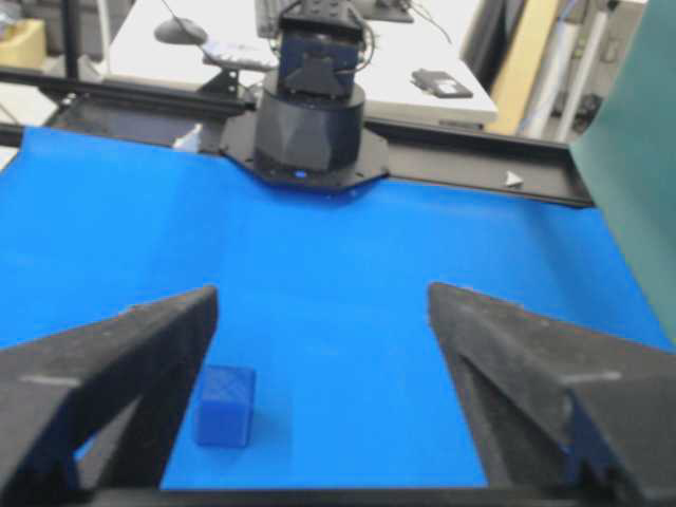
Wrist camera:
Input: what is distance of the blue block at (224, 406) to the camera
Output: 46.5 cm.
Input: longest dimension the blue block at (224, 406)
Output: 5.5 cm.
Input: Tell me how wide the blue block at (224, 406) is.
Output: 3.6 cm.
